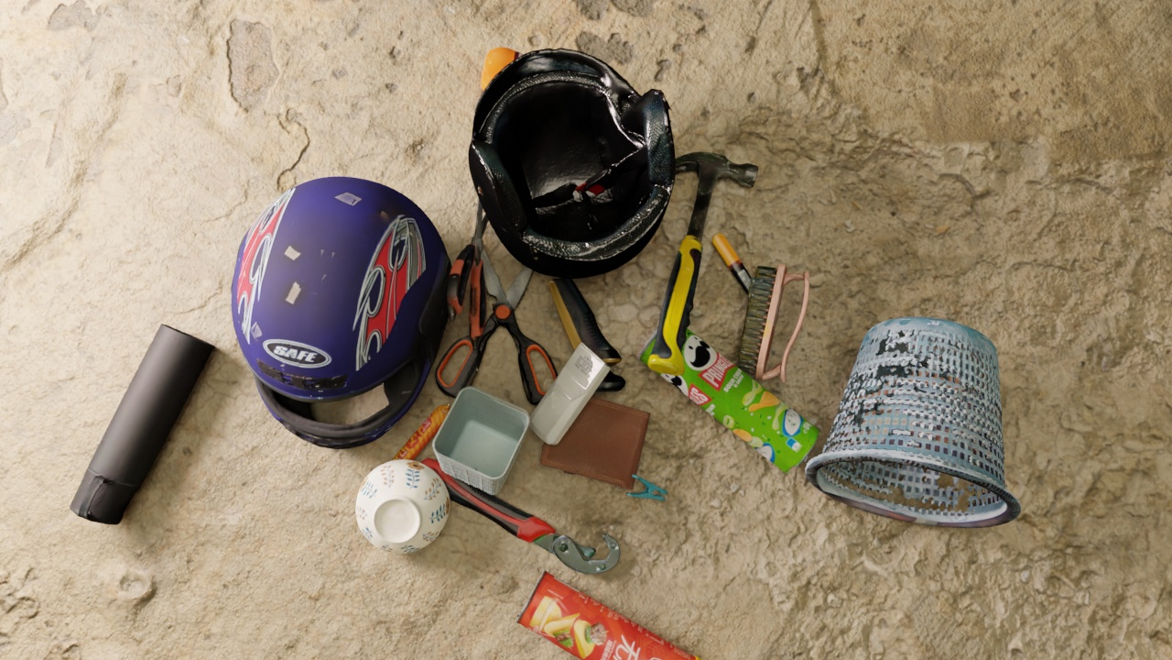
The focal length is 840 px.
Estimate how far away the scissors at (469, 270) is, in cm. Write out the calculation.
Edges: (478, 203), (470, 335)
Actual size parallel to the image plane ≈ 16.2 cm
Size in the image = √((478 - 470)² + (335 - 203)²) = 132 px
Depth = focal length × actual size / size in the image = 840 × 16.2 / 132 = 103.1 cm
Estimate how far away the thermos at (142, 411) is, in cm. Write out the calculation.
Edges: (189, 334), (92, 521)
Actual size parallel to the image plane ≈ 25.6 cm
Size in the image = √((189 - 92)² + (521 - 334)²) = 211 px
Depth = focal length × actual size / size in the image = 840 × 25.6 / 211 = 101.9 cm
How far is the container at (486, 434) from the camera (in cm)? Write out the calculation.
Edges: (497, 397), (459, 480)
Actual size parallel to the image plane ≈ 10.9 cm
Size in the image = √((497 - 459)² + (480 - 397)²) = 91 px
Depth = focal length × actual size / size in the image = 840 × 10.9 / 91 = 100.6 cm
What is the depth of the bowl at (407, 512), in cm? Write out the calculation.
Edges: (355, 506), (448, 506)
Actual size parallel to the image plane ≈ 11.2 cm
Size in the image = 448 - 355 = 93 px
Depth = focal length × actual size / size in the image = 840 × 11.2 / 93 = 101.2 cm
